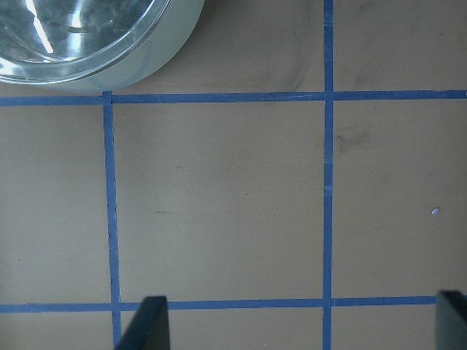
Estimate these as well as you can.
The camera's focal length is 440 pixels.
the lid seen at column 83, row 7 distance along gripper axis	25.8 centimeters
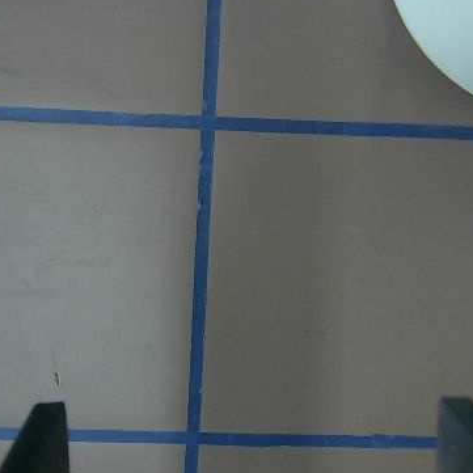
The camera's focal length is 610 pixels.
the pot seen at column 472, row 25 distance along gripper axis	18.7 centimeters
